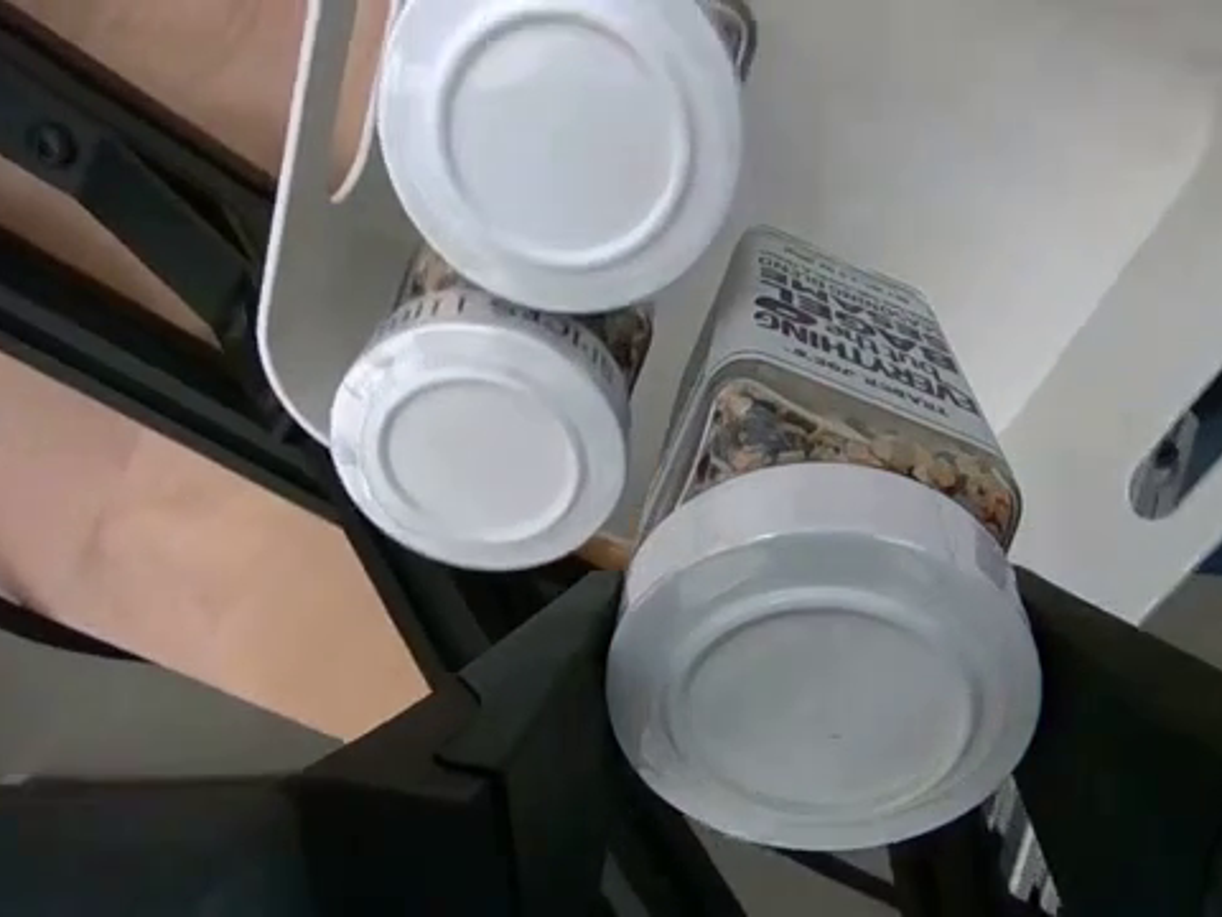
Q1. How wide is the white jar lid near <482, 416>, for grasping purposes? A rough figure will do.
A1. Approx. 42 millimeters.

Q2. Between the white jar lid near <482, 416> and the white-lidded seasoning jar near <826, 658>, what's the distance? A rough figure will do.
A2. Approx. 62 millimeters.

Q3. In terms of distance to the camera, which is greater: the white-lidded seasoning jar near <826, 658> or the white jar lid near <482, 416>?
A3. The white jar lid.

